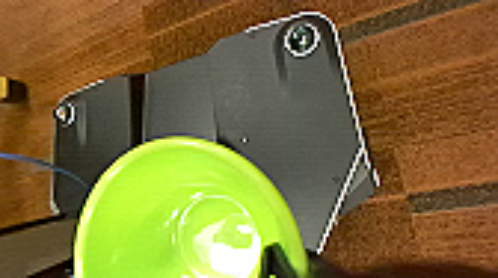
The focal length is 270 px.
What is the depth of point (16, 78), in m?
1.096
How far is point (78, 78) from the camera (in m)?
0.973
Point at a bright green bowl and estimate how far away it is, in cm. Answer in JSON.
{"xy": [185, 214], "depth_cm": 17.3}
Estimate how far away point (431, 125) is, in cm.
60.5
